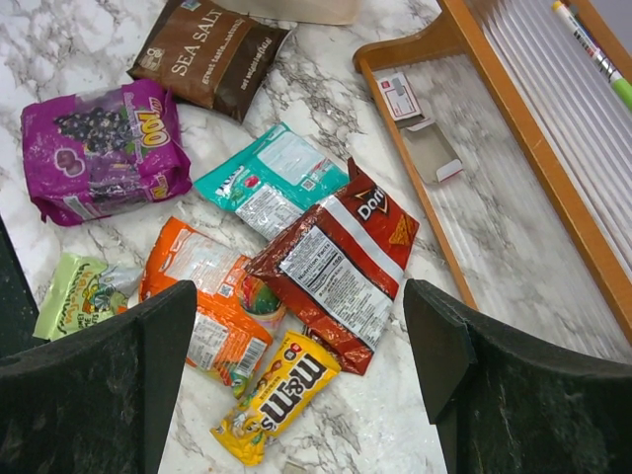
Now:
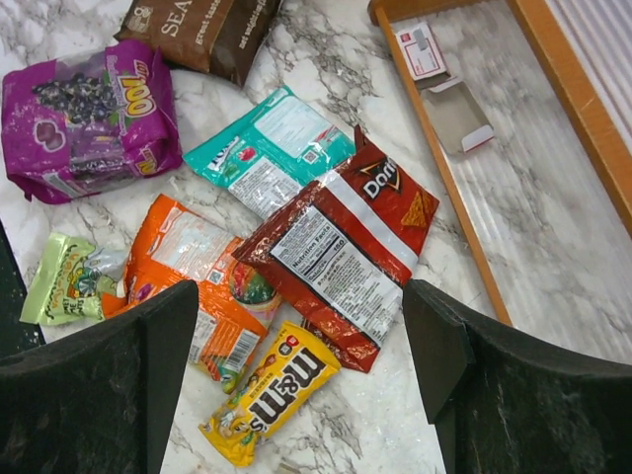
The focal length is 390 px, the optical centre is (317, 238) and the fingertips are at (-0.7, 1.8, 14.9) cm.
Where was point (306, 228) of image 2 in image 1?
[309, 245]
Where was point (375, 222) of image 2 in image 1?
[367, 241]
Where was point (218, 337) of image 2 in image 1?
[230, 345]
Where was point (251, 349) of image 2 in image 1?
[259, 355]
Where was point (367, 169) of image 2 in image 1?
[361, 195]
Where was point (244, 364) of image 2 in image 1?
[253, 370]
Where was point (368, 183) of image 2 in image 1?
[362, 206]
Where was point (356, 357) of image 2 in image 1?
[353, 361]
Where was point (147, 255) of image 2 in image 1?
[159, 272]
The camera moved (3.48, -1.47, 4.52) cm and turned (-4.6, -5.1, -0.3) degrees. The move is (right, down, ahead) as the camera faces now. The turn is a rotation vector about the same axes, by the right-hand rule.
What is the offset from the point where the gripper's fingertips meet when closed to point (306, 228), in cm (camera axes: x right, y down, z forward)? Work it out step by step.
Match in image 1: (309, 245)
Lens distortion: small
With the camera's turn undone = (309, 245) rotated by (4.6, 5.1, 0.3) degrees = (344, 214)
Shift in x = 344 - 306 = 38 px
Pixels from centre = 344 - 317 = 27 px
Depth = (focal length · move right - pixels from centre · move ahead) / shift = (390 · 3.48 - 27 · 4.52) / 38 = (1357.2 - 122.04) / 38 = 1235.16 / 38 = 32.5 cm
Right of the camera = (x - centre x) · depth / focal length = (306 - 317) · 32.5 / 390 = -0.9 cm
Down from the camera = (y - centre y) · depth / focal length = (228 - 238) · 32.5 / 390 = -0.8 cm
From the fingertips = (right, down, depth) - fingertips = (-0.9, -0.8, 32.5) - (-0.7, 1.8, 14.9) = (-0.2, -2.6, 17.6) cm
Between the fingers? no
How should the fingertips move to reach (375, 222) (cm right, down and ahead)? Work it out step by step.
Match in image 1: (367, 241)
Lens distortion: small
With the camera's turn undone = (367, 241) rotated by (4.6, 5.1, 0.3) degrees = (403, 210)
Shift in x = 403 - 375 = 28 px
Pixels from centre = 403 - 317 = 86 px
Depth = (focal length · move right - pixels from centre · move ahead) / shift = (390 · 3.48 - 86 · 4.52) / 28 = (1357.2 - 388.72) / 28 = 968.48 / 28 = 34.6 cm
Right of the camera = (x - centre x) · depth / focal length = (375 - 317) · 34.6 / 390 = 5.1 cm
Down from the camera = (y - centre y) · depth / focal length = (222 - 238) · 34.6 / 390 = -1.4 cm
From the fingertips = (right, down, depth) - fingertips = (5.1, -1.4, 34.6) - (-0.7, 1.8, 14.9) = (5.8, -3.2, 19.7) cm
Between the fingers? no
